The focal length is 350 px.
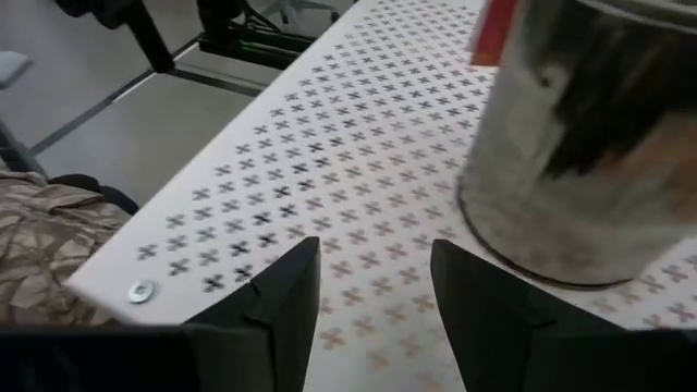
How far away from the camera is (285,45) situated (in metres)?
0.527

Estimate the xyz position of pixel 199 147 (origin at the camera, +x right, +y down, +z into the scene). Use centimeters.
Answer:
(-68.5, -22.0, 164.5)

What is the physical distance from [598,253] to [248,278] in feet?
0.389

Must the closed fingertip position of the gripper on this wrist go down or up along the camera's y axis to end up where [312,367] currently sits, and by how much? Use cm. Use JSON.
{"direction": "down", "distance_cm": 3.5}

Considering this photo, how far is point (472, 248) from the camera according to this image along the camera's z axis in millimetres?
135

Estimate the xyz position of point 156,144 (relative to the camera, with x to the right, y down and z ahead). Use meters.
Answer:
(-0.903, -0.239, 1.667)

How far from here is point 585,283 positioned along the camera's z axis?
0.124 m

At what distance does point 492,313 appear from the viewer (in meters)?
0.071

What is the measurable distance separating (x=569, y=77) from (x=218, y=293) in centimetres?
12.6

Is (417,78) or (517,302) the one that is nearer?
(517,302)

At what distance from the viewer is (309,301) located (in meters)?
0.086

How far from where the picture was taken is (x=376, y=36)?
248 mm

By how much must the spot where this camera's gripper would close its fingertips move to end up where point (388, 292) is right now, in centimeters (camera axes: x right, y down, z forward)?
(0.4, 1.6, 1.5)

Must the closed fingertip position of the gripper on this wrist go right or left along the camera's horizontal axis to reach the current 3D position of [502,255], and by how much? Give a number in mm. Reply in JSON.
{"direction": "right", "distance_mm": 49}

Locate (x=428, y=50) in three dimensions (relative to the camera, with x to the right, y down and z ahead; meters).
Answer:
(0.055, -0.096, 0.235)

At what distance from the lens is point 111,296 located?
0.124 m

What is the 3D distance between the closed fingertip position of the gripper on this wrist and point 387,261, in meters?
0.024

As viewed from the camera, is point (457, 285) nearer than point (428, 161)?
Yes

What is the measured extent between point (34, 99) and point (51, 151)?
56.0 centimetres

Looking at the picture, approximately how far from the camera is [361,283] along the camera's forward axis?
12.6 centimetres

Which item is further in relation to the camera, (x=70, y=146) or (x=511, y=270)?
(x=70, y=146)

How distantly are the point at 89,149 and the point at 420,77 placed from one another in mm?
1917

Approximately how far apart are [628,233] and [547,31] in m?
0.065

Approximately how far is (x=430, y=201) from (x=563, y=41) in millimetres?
78

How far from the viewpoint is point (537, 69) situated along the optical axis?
9.5 centimetres

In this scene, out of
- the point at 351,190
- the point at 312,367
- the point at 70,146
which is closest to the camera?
the point at 312,367

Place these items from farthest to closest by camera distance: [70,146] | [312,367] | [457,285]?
[70,146] > [312,367] > [457,285]
